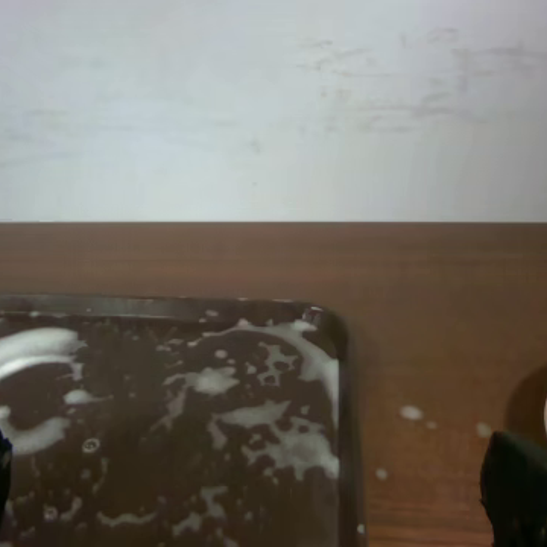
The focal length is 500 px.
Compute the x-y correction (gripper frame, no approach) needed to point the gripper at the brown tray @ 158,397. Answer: Left by 62 millimetres, down by 158 millimetres.
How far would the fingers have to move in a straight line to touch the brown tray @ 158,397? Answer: ~272 millimetres.
